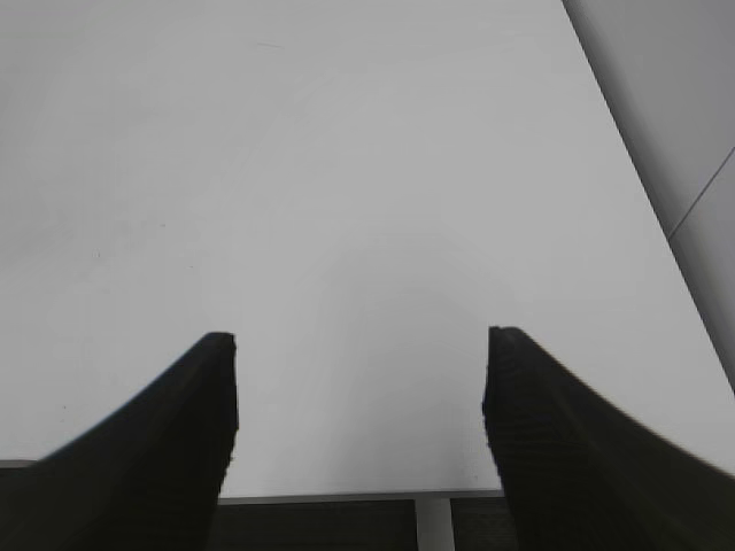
Query: which one is more distant the point at (x=173, y=504) or the point at (x=458, y=129)
A. the point at (x=458, y=129)
B. the point at (x=173, y=504)
Result: A. the point at (x=458, y=129)
Query: For this image, determine the depth of the point at (x=442, y=292).
A. 41.1 centimeters
B. 24.7 centimeters
Result: A. 41.1 centimeters
Query: depth check: the point at (x=546, y=390) vs the point at (x=162, y=91), which is farther
A. the point at (x=162, y=91)
B. the point at (x=546, y=390)
Result: A. the point at (x=162, y=91)
Query: Judge whether the point at (x=267, y=458) lies more than 80 centimeters away from the camera.
A. No
B. Yes
Result: A. No
Query: distance camera the point at (x=433, y=463)
A. 34.1 centimeters
B. 12.3 centimeters
C. 56.6 centimeters
D. 20.5 centimeters
Result: A. 34.1 centimeters
